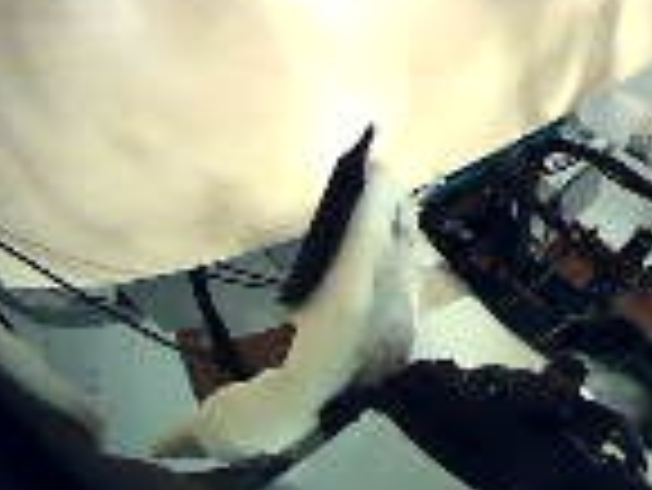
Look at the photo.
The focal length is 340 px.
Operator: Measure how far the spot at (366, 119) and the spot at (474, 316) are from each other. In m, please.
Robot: About 0.199 m.
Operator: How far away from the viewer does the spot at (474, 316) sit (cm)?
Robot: About 32.1 cm.
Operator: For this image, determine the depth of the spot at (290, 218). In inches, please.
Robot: About 13.1 in.
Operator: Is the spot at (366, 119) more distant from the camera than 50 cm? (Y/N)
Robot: N.
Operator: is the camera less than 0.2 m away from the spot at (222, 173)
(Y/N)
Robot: N.
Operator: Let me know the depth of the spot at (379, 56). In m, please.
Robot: About 0.222 m.
